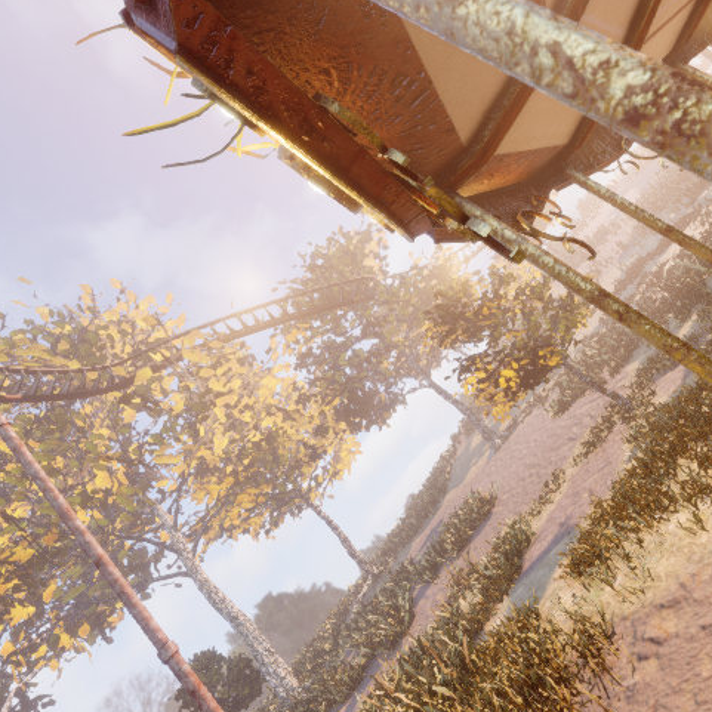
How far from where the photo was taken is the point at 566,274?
240 cm

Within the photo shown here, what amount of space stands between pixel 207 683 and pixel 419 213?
34.6 m

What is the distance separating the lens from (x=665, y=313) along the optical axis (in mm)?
17761

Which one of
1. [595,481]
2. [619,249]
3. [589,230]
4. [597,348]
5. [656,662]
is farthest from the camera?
[589,230]

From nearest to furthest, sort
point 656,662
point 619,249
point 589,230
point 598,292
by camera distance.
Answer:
point 598,292, point 656,662, point 619,249, point 589,230

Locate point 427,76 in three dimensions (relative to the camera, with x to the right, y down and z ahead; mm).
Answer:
(294, -1138, 1890)

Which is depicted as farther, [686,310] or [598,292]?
[686,310]

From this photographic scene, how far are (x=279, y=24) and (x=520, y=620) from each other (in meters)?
8.98

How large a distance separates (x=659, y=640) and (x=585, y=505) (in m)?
6.69

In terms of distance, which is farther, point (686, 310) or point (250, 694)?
point (250, 694)

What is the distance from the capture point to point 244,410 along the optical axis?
3734 centimetres

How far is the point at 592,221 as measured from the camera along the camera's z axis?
185 feet

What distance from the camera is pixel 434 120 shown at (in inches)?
85.4

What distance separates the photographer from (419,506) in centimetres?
3892

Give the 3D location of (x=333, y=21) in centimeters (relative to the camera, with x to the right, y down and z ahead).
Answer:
(-7, -106, 149)

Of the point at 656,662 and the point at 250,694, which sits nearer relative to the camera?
the point at 656,662

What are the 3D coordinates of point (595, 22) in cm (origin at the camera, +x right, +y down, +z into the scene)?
(138, -192, 259)

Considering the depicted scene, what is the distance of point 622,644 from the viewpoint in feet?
17.8

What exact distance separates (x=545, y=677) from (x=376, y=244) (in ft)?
117

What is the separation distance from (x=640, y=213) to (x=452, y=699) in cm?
862

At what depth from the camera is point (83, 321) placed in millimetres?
36563

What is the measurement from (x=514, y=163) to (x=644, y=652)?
18.9 ft

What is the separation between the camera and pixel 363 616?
92.6 ft
